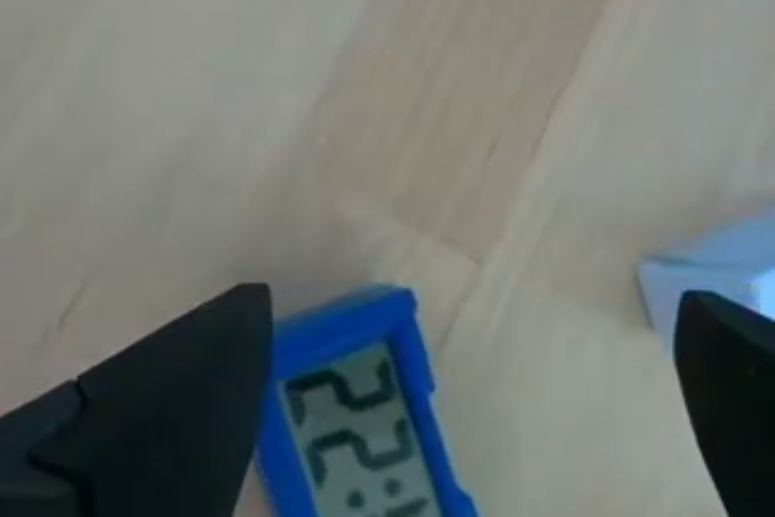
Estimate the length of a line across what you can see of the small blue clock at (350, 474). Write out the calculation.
True size ≈ 3.4 cm
Opposite edges: (268, 500), (445, 445)
Apparent size = √((445 - 268)² + (500 - 445)²) = 185 px
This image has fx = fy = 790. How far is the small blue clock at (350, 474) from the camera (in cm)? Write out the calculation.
Distance = focal length · true size / apparent size = 790 · 3.4 / 185 = 14.5 cm
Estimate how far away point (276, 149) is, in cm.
14.9
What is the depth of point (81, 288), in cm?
13.6
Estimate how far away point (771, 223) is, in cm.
18.5
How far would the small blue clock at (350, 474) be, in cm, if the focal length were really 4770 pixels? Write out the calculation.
Distance = focal length · true size / apparent size = 4770 · 3.4 / 185 = 87.7 cm
